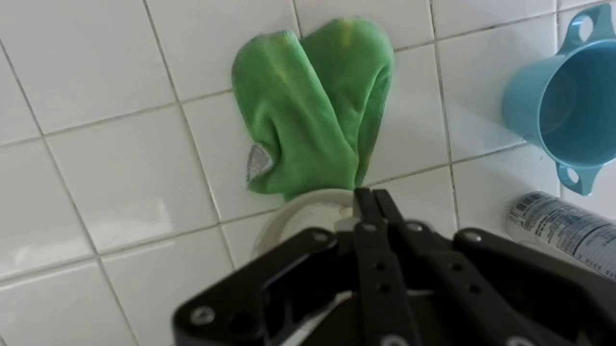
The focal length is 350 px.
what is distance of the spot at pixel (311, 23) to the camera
11.2 inches
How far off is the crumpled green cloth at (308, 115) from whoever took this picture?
10.9 inches
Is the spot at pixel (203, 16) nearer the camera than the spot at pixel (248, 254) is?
yes
